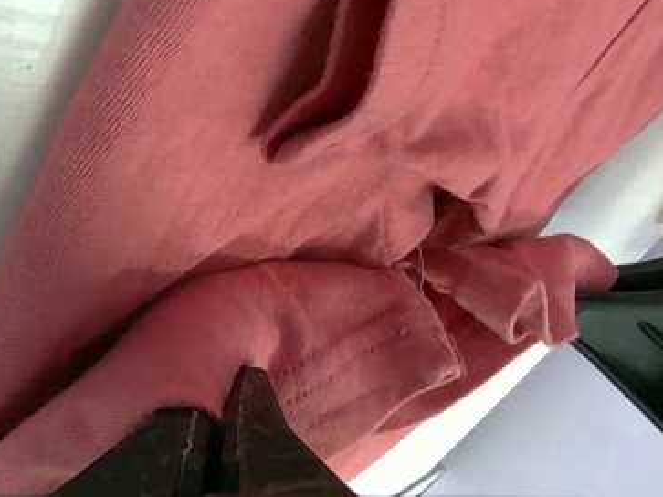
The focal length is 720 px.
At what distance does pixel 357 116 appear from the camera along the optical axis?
0.13 meters

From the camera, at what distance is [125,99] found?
107mm

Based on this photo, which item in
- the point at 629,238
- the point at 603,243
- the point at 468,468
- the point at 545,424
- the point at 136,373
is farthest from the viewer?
the point at 468,468

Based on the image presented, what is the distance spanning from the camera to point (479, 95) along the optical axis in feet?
0.57

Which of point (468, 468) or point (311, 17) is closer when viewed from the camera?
point (311, 17)

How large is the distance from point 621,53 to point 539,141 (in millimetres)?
40

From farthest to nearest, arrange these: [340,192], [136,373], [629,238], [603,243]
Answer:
[629,238] → [603,243] → [340,192] → [136,373]

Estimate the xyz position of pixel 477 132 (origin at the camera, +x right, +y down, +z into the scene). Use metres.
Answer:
(0.034, -0.027, 0.177)

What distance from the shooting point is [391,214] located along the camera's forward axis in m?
0.19

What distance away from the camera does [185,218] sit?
0.439 feet

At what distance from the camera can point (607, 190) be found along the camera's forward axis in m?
0.41

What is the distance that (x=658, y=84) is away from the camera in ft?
0.83

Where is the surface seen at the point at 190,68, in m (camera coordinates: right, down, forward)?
(-0.022, -0.028, 0.111)

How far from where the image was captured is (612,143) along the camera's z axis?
0.857 feet

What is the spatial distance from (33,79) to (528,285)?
0.18 metres

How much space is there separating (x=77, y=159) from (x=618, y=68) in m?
0.18

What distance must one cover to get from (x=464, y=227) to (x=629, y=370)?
0.405 feet

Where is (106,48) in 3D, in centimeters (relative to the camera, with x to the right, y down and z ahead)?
(-3.2, -2.8, 10.1)

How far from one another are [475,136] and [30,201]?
107 mm

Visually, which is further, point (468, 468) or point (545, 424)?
point (468, 468)

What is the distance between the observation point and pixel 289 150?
134 mm

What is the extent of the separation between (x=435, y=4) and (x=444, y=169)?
0.169 feet

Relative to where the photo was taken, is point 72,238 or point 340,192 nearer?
point 72,238
